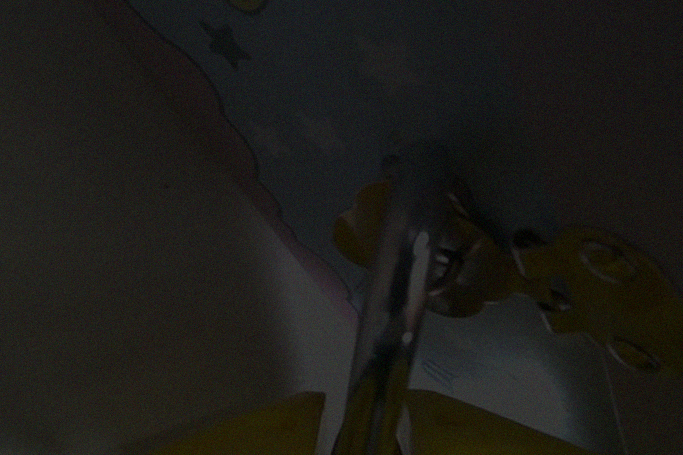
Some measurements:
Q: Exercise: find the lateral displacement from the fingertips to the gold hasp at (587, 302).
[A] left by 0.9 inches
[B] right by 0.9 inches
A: B
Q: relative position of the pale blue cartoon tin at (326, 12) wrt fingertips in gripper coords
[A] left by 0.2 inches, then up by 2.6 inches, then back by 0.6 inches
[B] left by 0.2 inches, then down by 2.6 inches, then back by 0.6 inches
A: A
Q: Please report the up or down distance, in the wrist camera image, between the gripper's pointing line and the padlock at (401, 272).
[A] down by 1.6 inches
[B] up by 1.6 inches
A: B
